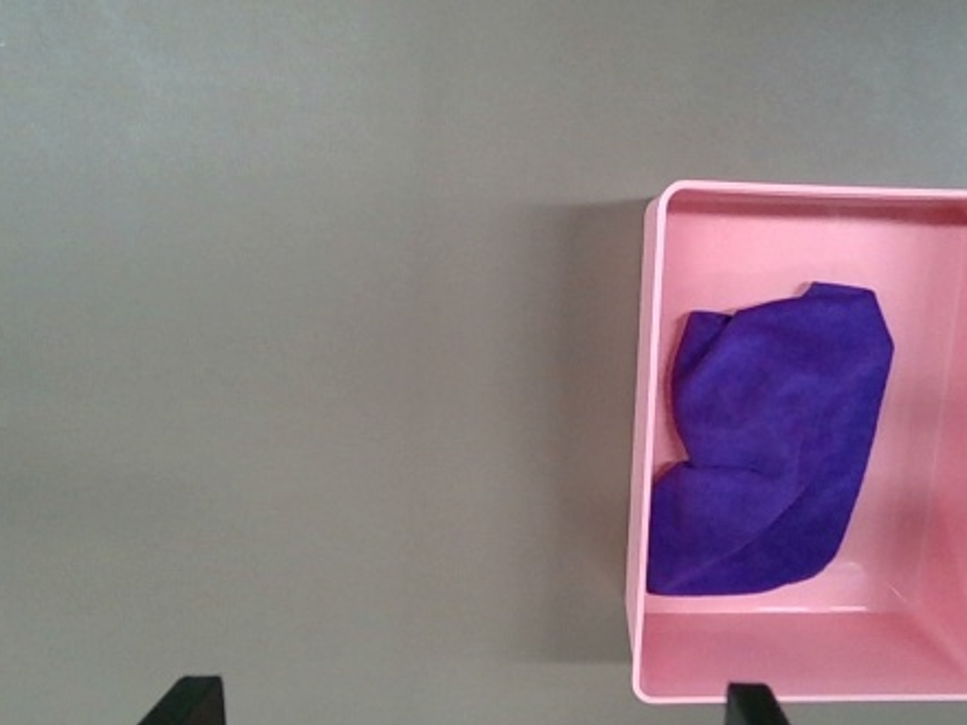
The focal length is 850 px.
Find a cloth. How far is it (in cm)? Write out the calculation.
Pixel: (781, 381)
Edges: (745, 592), (792, 299)
Apparent size = √((792 - 745)² + (592 - 299)²) = 297 px
Real size ≈ 20.9 cm
Depth = focal length × real size / apparent size = 850 × 20.9 / 297 = 59.8 cm
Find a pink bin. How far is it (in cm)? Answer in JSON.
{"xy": [908, 618], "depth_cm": 62.7}
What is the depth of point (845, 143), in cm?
55.9
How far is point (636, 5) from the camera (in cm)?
53.4
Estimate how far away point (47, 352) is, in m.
0.567
